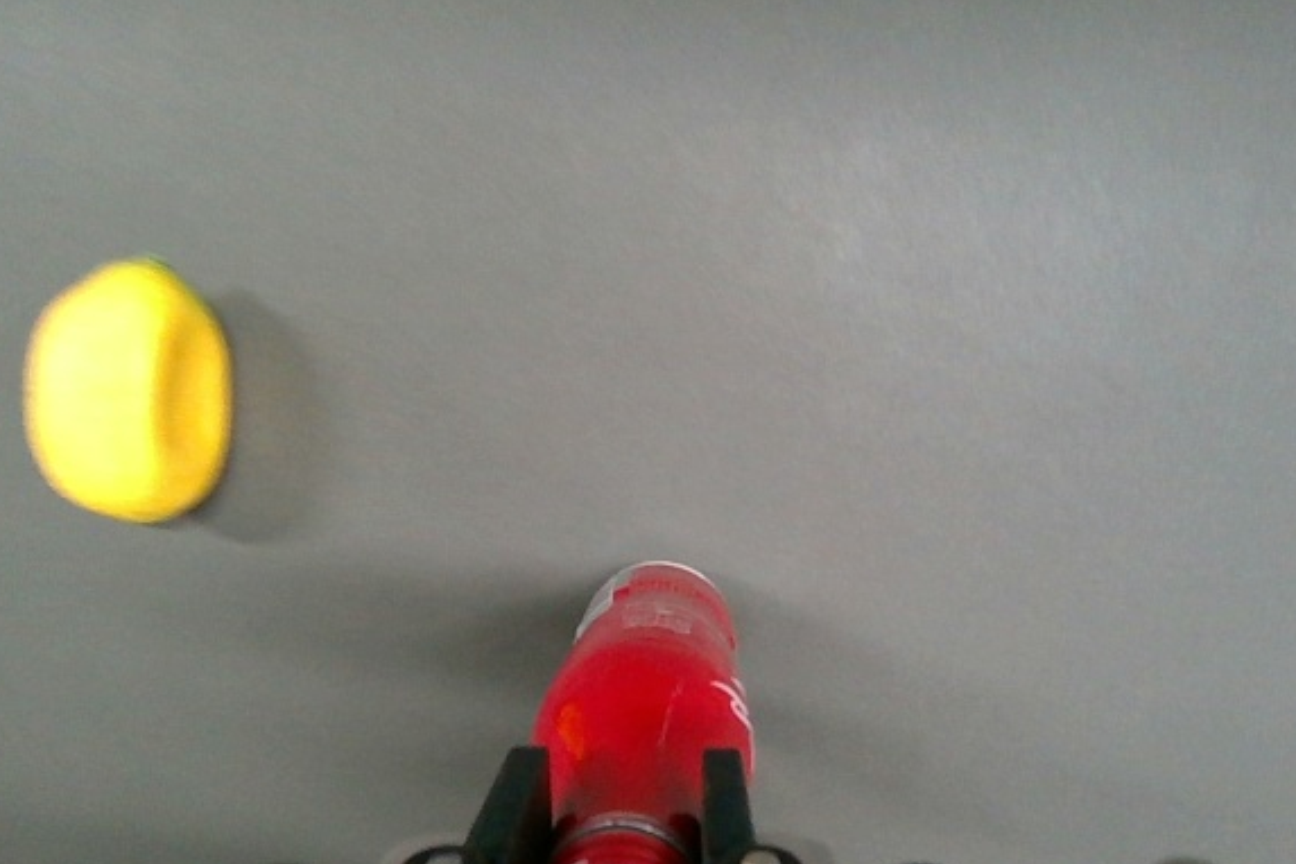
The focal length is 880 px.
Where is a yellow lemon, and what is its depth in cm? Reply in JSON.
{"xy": [125, 374], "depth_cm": 27.0}
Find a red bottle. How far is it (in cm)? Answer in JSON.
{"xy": [648, 695], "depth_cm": 16.9}
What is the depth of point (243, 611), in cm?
32.6
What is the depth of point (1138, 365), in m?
0.309
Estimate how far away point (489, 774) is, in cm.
33.1
